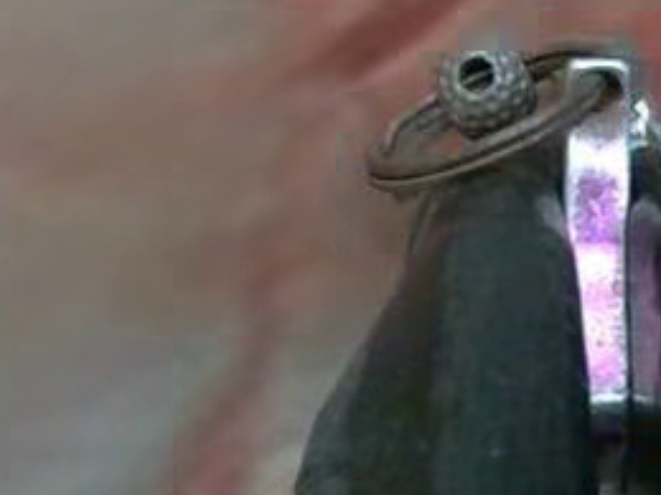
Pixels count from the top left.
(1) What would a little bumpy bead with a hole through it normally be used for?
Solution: It is normally threaded onto a ring, cord or chain as decoration.
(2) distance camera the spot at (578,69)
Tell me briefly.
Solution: Roughly 10.8 cm.
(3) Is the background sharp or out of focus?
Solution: out of focus
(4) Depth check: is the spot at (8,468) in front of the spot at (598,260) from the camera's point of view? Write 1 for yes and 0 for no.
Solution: 0
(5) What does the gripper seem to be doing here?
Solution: handling a thin metal ring
